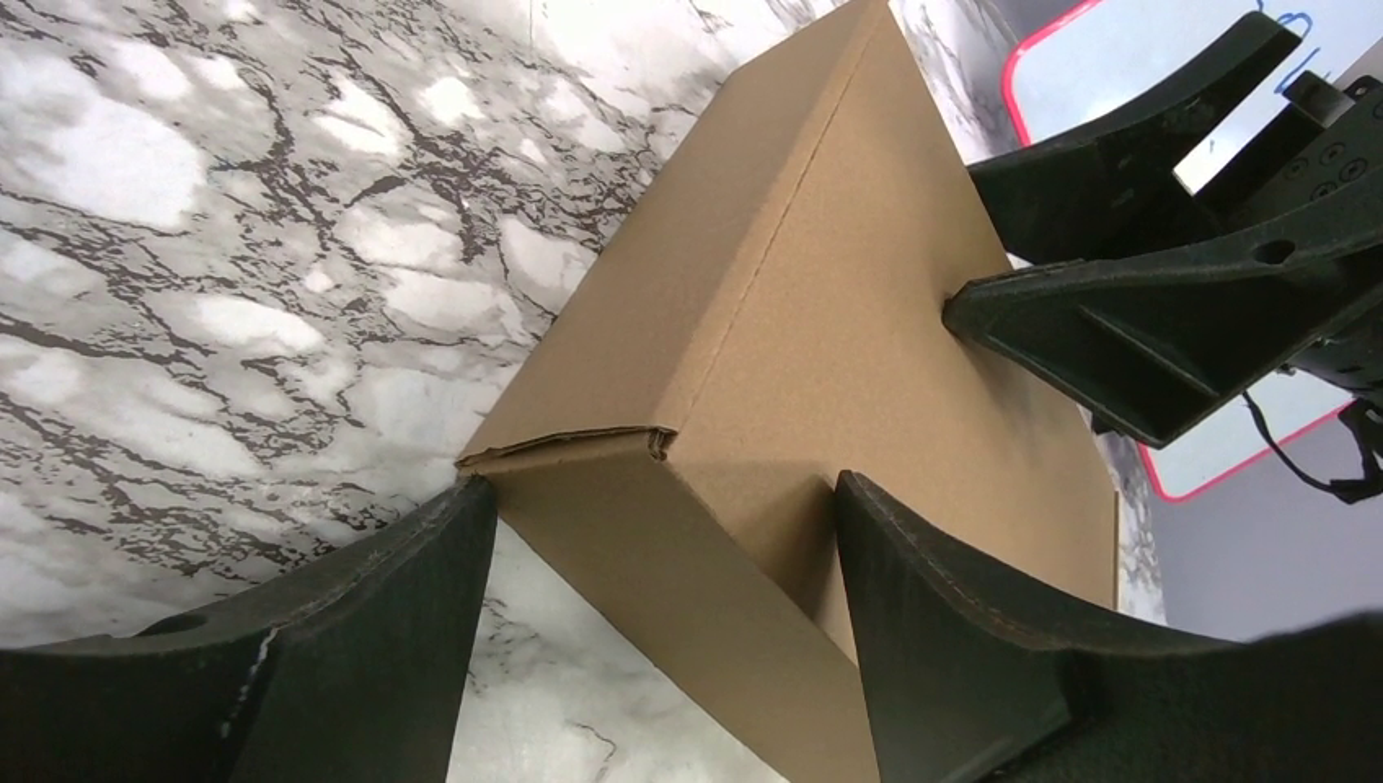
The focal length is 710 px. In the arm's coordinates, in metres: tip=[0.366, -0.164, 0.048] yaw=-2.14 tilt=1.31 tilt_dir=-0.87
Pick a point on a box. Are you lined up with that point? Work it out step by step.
Box: pixel (746, 366)
Going straight down, the gripper lands at: (663, 489)
Offset right in the image ≈ -0.007 m (measured parallel to the ground, though from here the point appears right of the landing spot)
Offset up in the image ≈ 0.018 m
Image right, in the arm's axes = (cos(yaw), sin(yaw)) = (cos(-2.14), sin(-2.14)) = (-0.539, -0.842)
Image up, in the arm's axes = (-sin(yaw), cos(yaw)) = (0.842, -0.539)
Move = offset right × image right + offset up × image up = -0.007 × (-0.539, -0.842) + 0.018 × (0.842, -0.539) = (0.019, -0.004) m
Goal = tip + move = (0.366, -0.164) + (0.019, -0.004) = (0.385, -0.168) m
Length of the move = √(0.019² + (-0.004)²) = 0.019 m
Lined up (within 0.02 m)? 0.019 < 0.02, so yes
